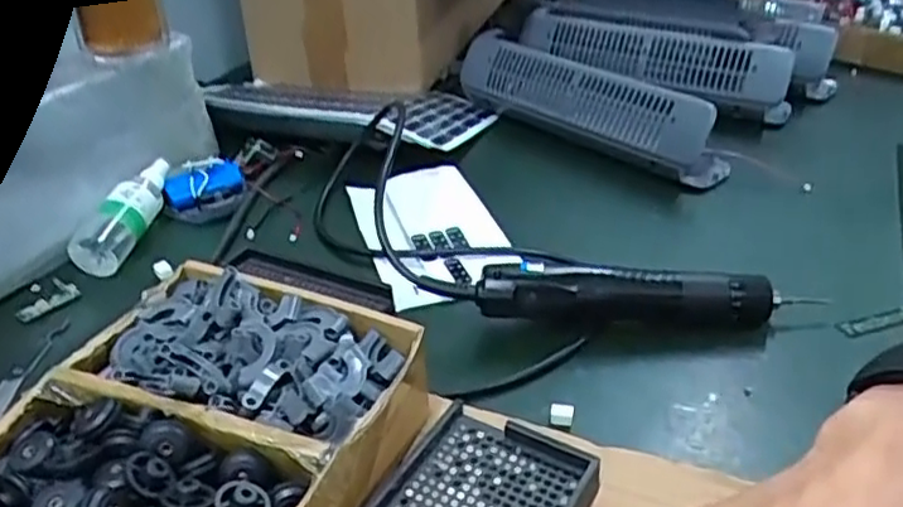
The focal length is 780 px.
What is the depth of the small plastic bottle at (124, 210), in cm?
65.4
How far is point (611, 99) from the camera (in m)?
0.800
